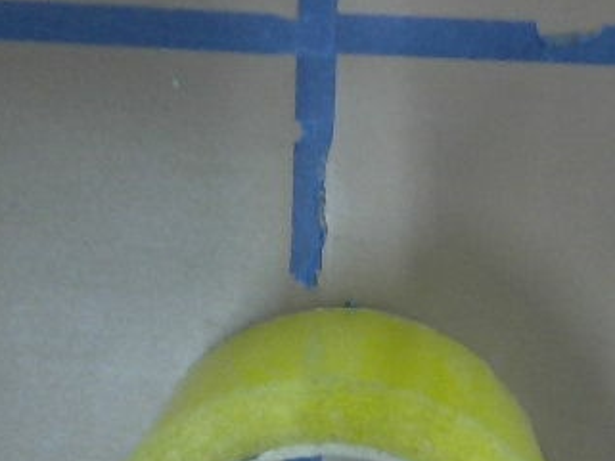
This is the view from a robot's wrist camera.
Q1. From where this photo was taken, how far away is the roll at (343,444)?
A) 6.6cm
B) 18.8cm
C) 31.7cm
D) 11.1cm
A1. B

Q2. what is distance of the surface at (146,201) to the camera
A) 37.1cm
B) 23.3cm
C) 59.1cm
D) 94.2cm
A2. B

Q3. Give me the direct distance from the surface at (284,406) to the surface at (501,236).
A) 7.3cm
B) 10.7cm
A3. A

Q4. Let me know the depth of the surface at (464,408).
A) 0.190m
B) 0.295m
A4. A

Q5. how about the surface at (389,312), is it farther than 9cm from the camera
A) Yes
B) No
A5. A

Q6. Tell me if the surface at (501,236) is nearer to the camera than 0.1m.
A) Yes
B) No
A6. B

